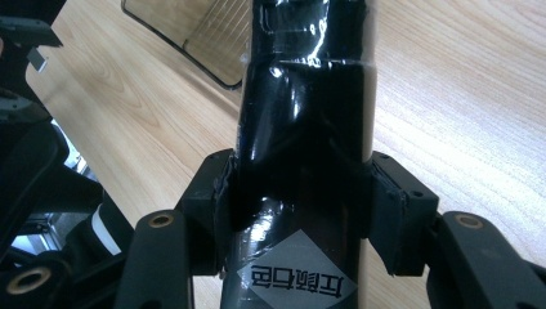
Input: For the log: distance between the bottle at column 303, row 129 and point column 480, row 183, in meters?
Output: Just about 0.164 m.
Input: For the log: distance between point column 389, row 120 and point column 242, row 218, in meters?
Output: Just about 0.163 m.
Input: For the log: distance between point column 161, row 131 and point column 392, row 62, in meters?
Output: Just about 0.231 m.
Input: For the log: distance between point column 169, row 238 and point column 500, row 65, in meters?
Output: Just about 0.230 m.
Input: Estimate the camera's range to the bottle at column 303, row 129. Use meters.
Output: About 0.080 m from the camera.
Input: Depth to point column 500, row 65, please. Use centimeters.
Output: Looks like 18.7 cm.
